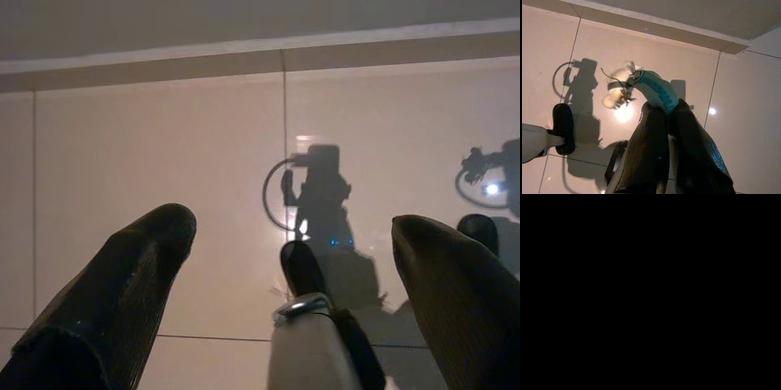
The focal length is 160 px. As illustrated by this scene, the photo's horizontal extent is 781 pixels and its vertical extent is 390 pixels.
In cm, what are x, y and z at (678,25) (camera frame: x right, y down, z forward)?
(9.2, -23.6, 55.1)

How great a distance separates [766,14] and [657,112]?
49.1 cm

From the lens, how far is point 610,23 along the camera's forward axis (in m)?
0.627

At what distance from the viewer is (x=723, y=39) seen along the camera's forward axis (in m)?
0.565

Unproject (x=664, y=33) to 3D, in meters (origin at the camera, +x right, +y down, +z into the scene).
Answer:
(0.049, -0.230, 0.609)

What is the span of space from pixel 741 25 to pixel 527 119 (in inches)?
32.63

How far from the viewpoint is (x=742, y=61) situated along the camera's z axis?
0.659 metres

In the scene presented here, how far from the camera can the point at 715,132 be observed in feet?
2.180

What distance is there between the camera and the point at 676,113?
0.231 feet

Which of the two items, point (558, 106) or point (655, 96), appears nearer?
point (655, 96)

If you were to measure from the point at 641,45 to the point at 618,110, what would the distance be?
0.274 metres

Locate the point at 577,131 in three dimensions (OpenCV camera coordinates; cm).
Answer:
(-29.1, 14.4, 64.3)

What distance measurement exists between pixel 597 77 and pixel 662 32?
303 millimetres

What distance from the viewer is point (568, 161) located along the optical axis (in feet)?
2.102

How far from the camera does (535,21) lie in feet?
2.087

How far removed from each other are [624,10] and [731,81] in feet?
1.600

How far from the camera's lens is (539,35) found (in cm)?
63.7

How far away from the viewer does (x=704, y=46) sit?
0.649 m

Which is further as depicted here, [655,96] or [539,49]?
[539,49]

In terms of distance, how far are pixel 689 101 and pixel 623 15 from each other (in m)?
0.399

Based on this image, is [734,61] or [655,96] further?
[734,61]
